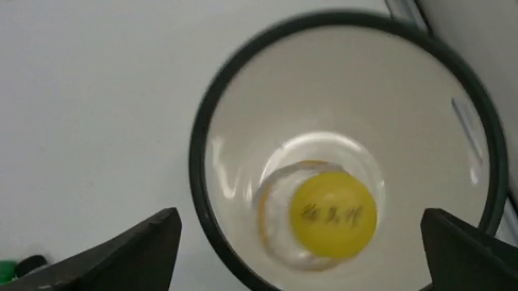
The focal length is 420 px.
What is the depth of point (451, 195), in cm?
31.1
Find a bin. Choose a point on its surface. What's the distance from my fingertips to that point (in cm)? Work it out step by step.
Where the fingertips would meet: at (299, 217), depth ≈ 14.9 cm
Bin: at (429, 126), depth ≈ 32.4 cm
Forward = object depth - fingertip depth = 32.4 - 14.9 = 17.5 cm
Right of the fingertips ≈ 9.8 cm
Down from the fingertips ≈ -4.2 cm
Total distance = √(forward² + right² + down²) = √(17.5² + 9.8² + (-4.2)²) = 20.5 cm
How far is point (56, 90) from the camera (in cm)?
51.1
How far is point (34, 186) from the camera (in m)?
0.487
